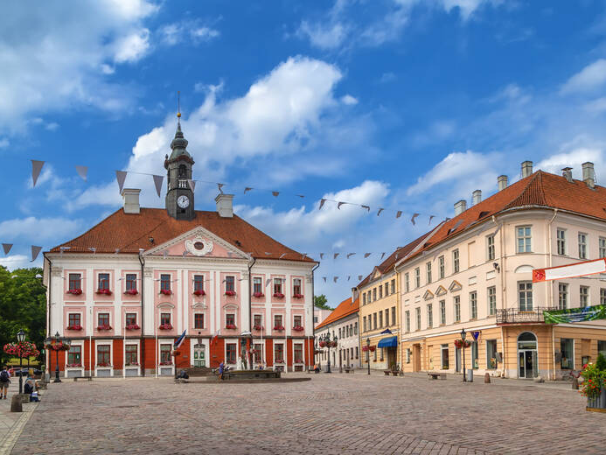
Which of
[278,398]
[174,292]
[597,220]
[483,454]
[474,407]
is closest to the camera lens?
[483,454]

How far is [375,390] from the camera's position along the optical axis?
29.7 m

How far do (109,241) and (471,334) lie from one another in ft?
106

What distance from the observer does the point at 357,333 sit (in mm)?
75173

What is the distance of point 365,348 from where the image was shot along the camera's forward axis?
59.2m

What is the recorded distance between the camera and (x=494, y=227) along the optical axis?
4148 cm

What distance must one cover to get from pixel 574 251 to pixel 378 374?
20267 mm

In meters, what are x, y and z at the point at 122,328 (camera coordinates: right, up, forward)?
(-15.12, -8.48, 57.94)

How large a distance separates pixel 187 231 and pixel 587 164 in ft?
108

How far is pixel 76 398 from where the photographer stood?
28.3 m

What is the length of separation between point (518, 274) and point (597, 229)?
672 cm

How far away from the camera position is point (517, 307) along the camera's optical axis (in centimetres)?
3959

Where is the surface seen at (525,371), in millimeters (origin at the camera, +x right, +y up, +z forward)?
(12438, -8060, 39062)

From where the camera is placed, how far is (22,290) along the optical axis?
7815cm

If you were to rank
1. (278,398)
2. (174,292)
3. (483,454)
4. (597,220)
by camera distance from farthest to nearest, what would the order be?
(174,292) → (597,220) → (278,398) → (483,454)

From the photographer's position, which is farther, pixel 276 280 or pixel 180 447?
pixel 276 280

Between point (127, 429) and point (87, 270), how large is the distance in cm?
4451

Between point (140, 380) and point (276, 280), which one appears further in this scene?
point (276, 280)

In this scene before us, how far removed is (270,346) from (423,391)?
3509 centimetres

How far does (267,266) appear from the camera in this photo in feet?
210

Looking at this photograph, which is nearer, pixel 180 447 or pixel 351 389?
pixel 180 447

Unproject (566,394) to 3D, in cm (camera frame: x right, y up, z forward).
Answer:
(994, -630, 2638)

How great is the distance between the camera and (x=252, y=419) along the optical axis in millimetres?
17371
